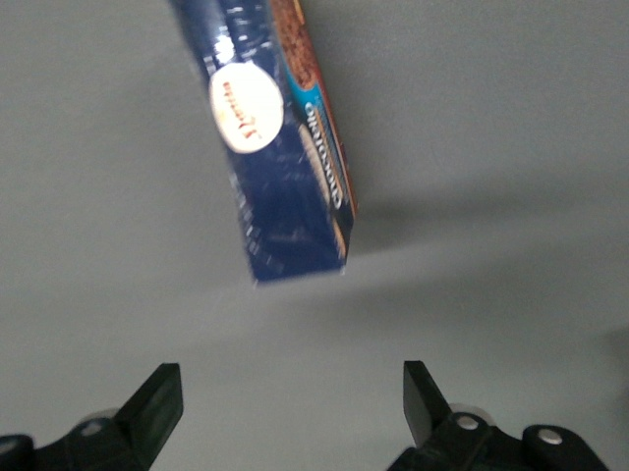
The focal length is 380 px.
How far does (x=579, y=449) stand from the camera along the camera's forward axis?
9.1 centimetres

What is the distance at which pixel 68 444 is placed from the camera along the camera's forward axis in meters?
0.100

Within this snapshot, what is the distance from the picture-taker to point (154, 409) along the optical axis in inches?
4.94

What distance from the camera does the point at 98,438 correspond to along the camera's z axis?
100 mm

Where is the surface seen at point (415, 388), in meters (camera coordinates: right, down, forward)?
(0.033, 0.049, 0.127)

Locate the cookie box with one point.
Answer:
(286, 168)

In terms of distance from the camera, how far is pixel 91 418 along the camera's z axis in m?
0.110

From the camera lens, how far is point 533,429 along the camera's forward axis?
98mm

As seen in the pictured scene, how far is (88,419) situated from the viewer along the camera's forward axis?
109 mm

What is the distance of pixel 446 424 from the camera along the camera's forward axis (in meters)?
0.103

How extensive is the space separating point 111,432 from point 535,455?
0.108 m

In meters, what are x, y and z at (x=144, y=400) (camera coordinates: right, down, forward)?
(-0.055, 0.051, 0.122)
